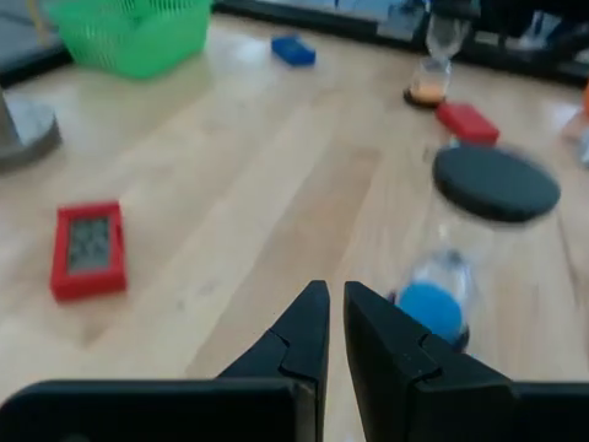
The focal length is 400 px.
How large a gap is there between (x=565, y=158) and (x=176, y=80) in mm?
392

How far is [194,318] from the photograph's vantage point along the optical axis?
8.05 inches

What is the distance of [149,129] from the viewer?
342 mm

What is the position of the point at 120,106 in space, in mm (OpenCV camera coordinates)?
(-161, -106, 370)

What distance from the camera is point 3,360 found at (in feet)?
0.586

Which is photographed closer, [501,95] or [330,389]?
[330,389]

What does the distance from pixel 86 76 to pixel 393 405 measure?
1.478ft

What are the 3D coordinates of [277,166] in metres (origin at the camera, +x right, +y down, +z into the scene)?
(-0.013, -0.043, 0.316)

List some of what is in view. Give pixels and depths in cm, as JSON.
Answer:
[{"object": "hourglass", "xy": [441, 295], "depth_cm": 17.4}, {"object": "red block", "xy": [87, 249], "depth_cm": 21.7}]

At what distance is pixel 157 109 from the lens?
370mm

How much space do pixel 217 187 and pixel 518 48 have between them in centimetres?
48.3

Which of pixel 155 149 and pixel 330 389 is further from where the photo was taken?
pixel 155 149

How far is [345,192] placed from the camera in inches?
11.73

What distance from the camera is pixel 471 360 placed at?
64 mm

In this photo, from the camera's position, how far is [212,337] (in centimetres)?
19.7

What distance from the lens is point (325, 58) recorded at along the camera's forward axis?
0.508m

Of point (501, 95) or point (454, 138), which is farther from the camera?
point (501, 95)

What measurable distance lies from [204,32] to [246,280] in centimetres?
37.1
